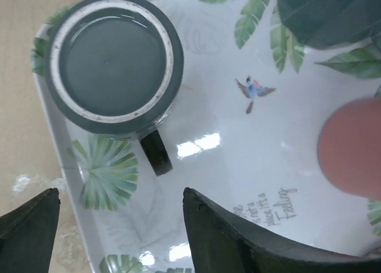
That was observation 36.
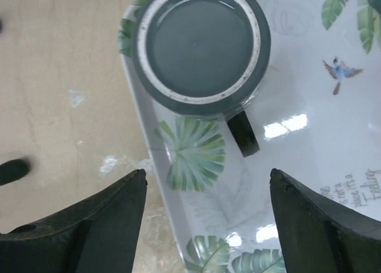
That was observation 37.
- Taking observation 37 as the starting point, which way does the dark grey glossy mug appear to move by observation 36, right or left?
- left
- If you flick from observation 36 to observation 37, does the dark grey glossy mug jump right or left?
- right
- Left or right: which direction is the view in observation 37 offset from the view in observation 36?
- left
